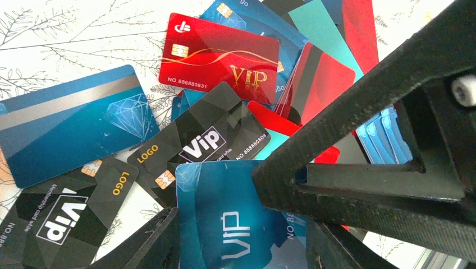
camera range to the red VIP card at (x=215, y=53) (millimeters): 178
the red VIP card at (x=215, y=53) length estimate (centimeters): 8.5
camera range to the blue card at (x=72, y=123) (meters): 0.151
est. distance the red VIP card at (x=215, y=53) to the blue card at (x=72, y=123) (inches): 4.1
